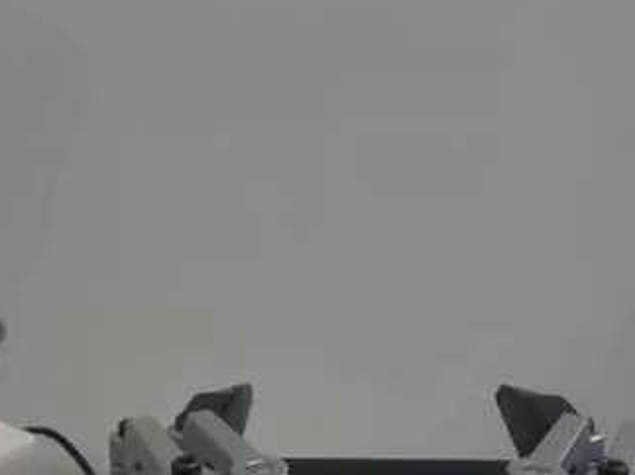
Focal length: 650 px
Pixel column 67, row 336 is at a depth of 61.3 cm.
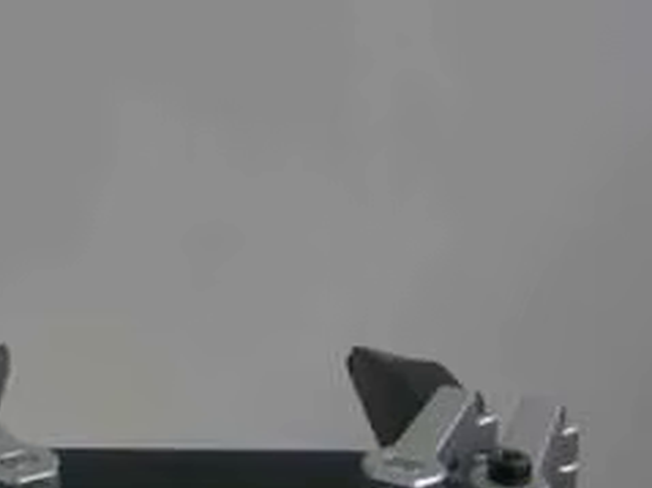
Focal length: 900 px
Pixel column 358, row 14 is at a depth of 55.2 cm.
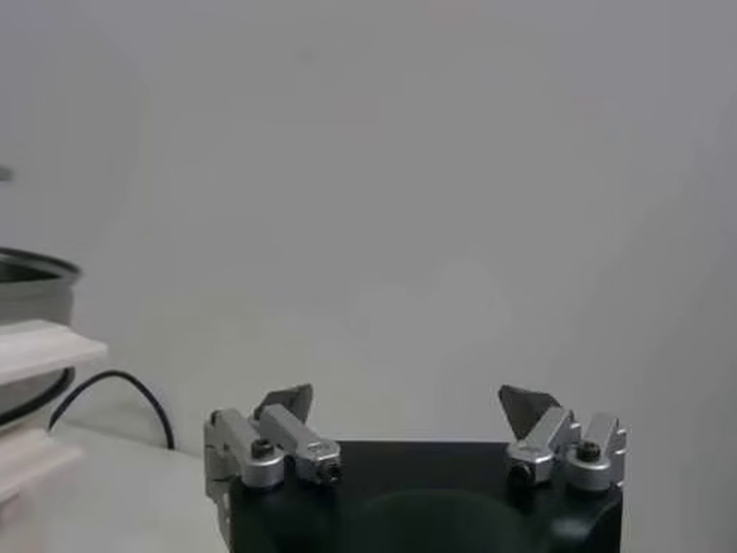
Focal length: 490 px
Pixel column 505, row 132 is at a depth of 48.2 cm.
